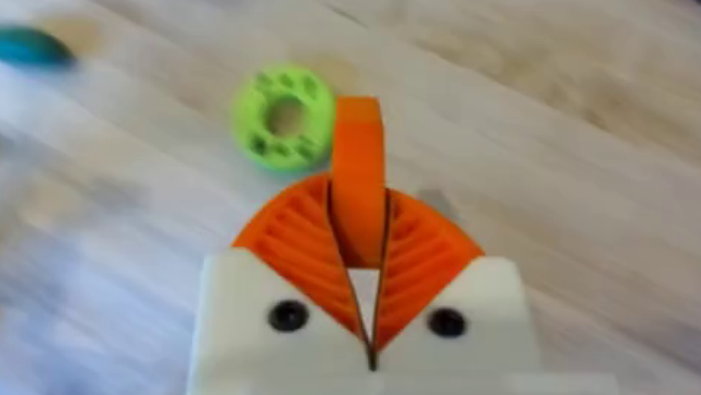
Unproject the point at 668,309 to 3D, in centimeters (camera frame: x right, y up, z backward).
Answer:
(23.1, -8.1, -38.8)

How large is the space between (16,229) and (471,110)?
409 mm

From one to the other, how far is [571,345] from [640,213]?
4.46 inches

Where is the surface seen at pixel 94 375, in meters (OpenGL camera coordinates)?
(-0.208, -0.144, -0.447)

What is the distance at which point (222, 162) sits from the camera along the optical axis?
1.519ft

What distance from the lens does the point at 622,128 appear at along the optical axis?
419mm

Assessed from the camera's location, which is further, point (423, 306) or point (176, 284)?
point (176, 284)

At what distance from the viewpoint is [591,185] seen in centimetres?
41.4

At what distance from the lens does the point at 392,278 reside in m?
0.16

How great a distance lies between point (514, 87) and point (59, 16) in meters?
0.43

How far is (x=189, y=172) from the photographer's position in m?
0.47

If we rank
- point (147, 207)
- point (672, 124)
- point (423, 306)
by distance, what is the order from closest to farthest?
point (423, 306) < point (672, 124) < point (147, 207)

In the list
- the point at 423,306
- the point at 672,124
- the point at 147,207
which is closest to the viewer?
the point at 423,306

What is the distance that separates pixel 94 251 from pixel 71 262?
22 mm

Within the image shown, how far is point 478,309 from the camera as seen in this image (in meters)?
0.15

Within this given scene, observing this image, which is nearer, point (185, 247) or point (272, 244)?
point (272, 244)

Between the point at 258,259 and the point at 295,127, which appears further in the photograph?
the point at 295,127

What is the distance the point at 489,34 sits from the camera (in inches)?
17.67

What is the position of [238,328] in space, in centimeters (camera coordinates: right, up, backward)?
(-2.8, -3.3, -13.9)

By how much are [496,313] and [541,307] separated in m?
0.28

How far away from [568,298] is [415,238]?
0.904 feet

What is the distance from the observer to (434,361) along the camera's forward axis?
5.02 inches

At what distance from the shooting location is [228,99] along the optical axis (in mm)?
473
